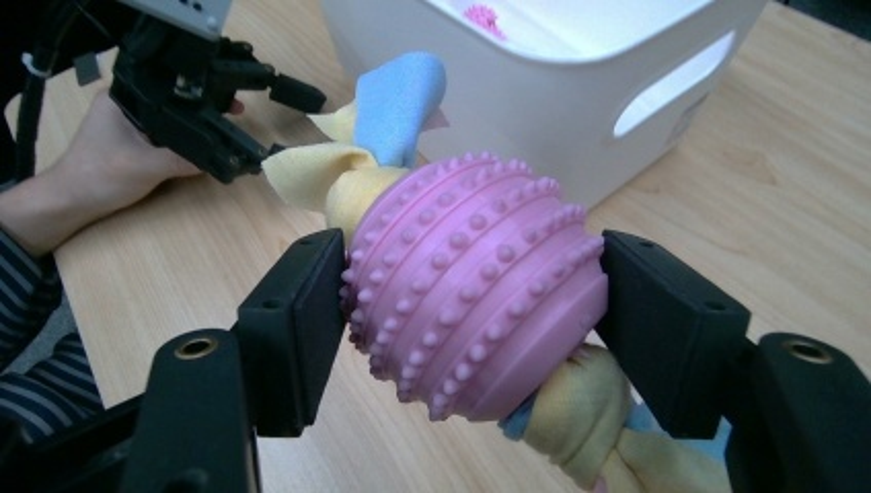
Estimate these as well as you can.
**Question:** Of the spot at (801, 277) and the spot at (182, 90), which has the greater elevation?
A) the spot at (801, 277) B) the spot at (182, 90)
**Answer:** B

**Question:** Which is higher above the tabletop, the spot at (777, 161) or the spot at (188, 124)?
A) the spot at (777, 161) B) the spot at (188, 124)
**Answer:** B

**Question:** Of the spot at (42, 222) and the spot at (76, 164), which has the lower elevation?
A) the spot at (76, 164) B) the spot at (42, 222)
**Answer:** B

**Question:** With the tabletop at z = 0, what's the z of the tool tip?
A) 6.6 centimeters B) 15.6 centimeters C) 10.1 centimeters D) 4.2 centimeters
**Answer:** B

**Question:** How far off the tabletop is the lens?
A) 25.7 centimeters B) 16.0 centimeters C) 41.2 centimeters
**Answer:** A

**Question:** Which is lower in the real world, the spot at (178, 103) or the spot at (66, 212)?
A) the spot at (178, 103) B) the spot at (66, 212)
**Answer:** B

